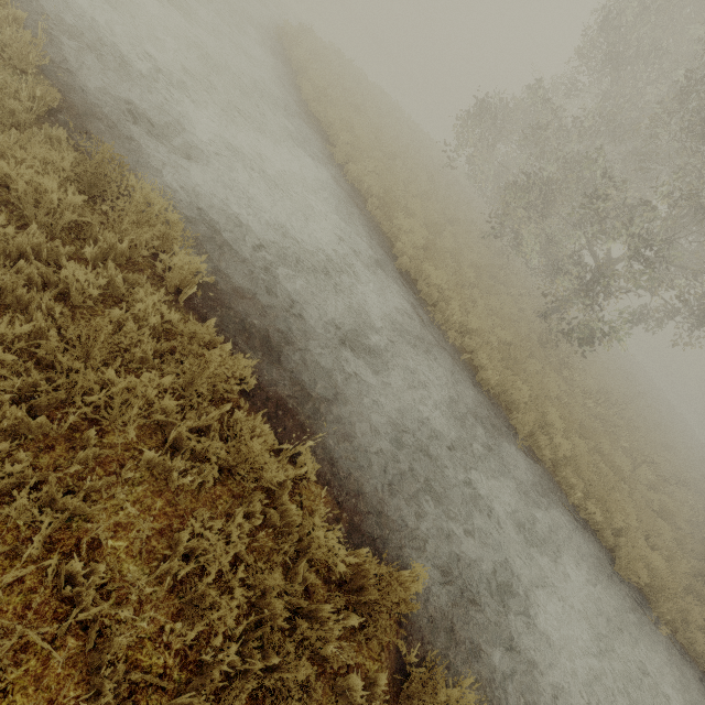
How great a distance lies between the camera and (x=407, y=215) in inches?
476

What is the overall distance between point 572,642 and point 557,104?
23103mm

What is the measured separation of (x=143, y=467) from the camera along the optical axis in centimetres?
307

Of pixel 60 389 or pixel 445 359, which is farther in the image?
pixel 445 359

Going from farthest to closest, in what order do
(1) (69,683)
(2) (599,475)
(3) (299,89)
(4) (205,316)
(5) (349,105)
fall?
(5) (349,105)
(3) (299,89)
(2) (599,475)
(4) (205,316)
(1) (69,683)

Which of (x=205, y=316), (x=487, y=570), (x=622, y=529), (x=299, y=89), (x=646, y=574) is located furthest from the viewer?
(x=299, y=89)

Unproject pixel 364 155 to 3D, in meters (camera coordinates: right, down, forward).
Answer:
(0.41, -7.02, 12.58)

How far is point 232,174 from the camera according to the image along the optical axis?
6.98 m

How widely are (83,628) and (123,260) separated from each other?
344cm

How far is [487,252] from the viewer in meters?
16.4

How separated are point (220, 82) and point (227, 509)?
34.8ft

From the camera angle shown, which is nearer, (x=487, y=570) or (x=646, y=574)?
(x=487, y=570)

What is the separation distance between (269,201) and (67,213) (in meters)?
4.09

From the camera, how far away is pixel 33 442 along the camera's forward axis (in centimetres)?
270

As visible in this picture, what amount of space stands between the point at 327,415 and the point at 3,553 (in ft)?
10.8

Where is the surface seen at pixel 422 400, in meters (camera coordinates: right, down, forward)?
(1.36, 0.93, 6.86)

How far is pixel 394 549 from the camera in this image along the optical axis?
14.5 feet

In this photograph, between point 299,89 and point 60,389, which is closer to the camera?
point 60,389

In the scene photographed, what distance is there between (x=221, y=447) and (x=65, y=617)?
1471mm

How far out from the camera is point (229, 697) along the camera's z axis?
252 centimetres

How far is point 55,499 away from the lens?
246cm

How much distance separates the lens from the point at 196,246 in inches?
200

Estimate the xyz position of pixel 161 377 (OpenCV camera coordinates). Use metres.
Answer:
(-1.83, 0.24, 3.38)
